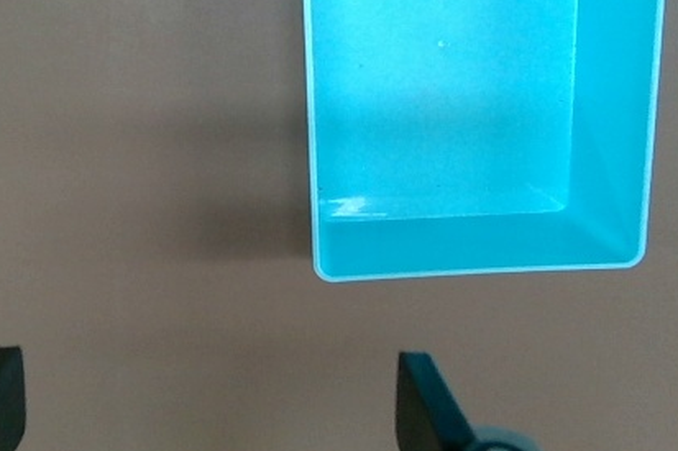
**Question:** The distance from the gripper fingertips to the box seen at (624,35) is what?
Options: 22.9cm | 42.6cm
**Answer:** 42.6cm

